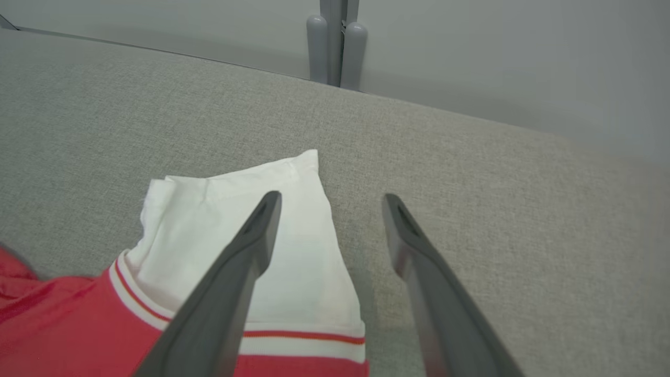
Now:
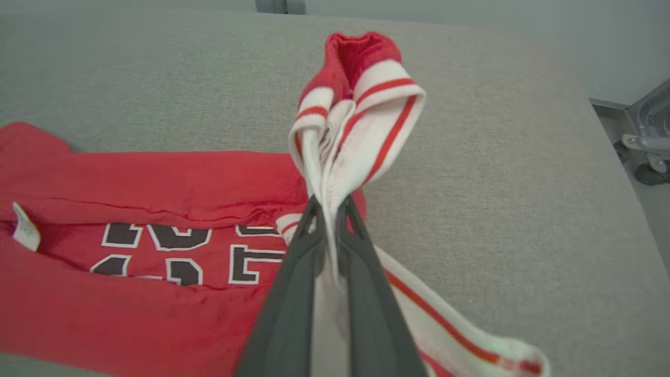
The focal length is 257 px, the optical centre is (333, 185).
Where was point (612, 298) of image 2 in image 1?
out of view
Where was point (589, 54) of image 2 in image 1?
out of view
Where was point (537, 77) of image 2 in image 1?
out of view
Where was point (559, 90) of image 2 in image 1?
out of view
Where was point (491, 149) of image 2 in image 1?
out of view
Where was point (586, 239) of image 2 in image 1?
out of view
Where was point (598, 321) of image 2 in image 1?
out of view
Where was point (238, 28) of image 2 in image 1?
[268, 133]
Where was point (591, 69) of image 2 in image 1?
out of view
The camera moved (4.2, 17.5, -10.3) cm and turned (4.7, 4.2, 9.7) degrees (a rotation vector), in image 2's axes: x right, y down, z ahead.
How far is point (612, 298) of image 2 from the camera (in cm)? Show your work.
In image 1: out of view, so can't triangulate
Depth by eye ≈ 18.6 cm
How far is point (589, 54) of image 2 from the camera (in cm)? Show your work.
In image 1: out of view, so can't triangulate
Depth by eye ≈ 56.4 cm
